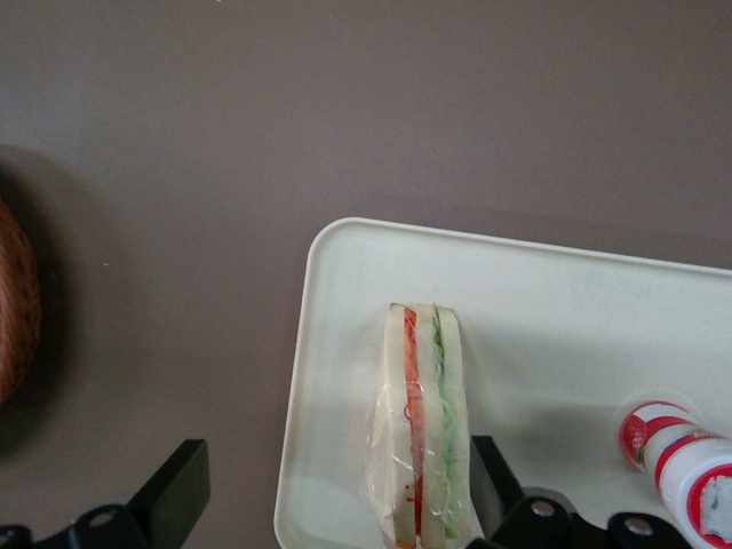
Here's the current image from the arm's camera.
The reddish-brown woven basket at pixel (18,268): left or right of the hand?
left
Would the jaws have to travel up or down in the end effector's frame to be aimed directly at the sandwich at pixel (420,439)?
down
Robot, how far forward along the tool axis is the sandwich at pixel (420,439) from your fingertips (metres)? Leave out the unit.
0.063
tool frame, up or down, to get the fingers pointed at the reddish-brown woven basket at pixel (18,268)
up
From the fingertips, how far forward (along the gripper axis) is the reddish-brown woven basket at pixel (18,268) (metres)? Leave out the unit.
0.168
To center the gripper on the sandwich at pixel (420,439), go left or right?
right
